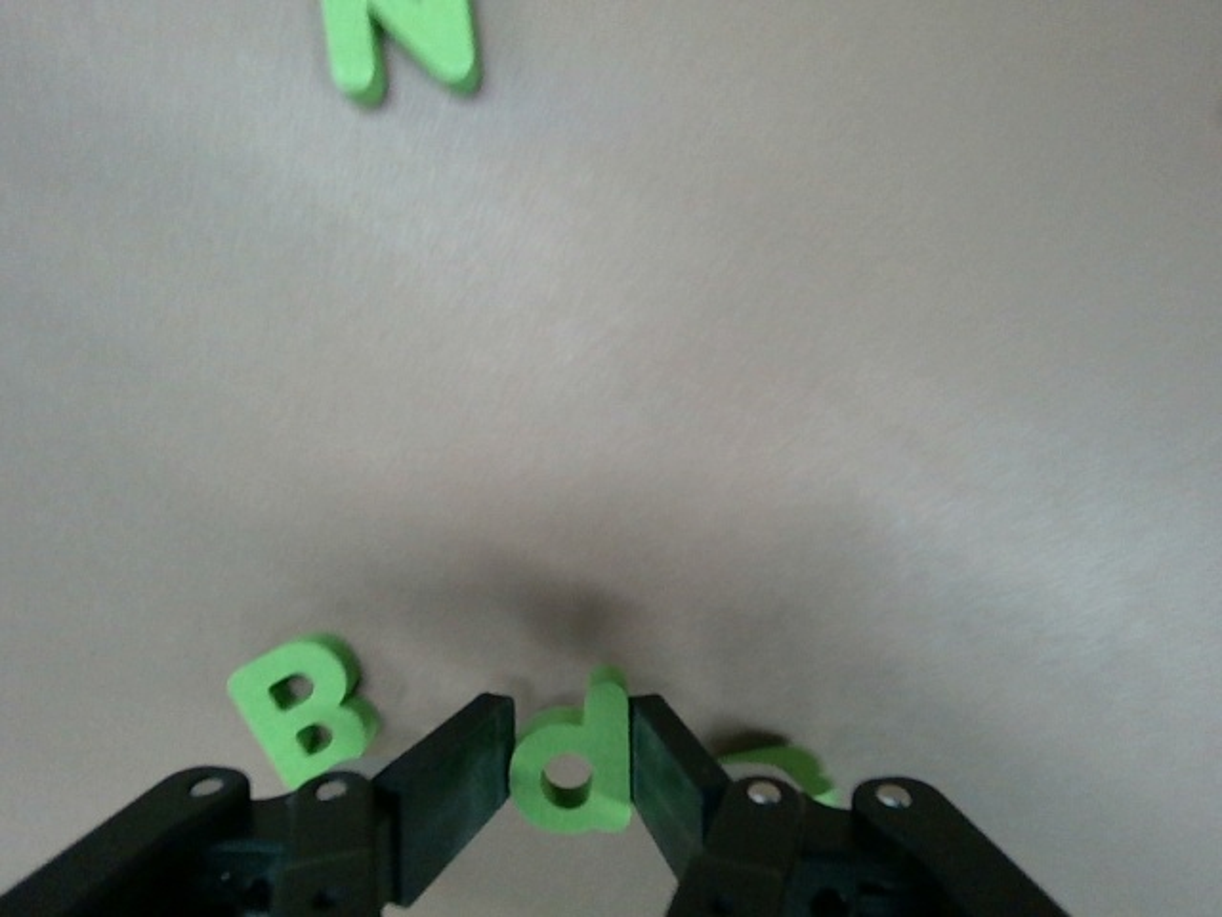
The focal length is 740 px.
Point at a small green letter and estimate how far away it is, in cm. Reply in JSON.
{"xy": [325, 726], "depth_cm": 16.9}
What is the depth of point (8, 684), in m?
0.166
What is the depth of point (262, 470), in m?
0.164
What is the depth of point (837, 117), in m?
0.162
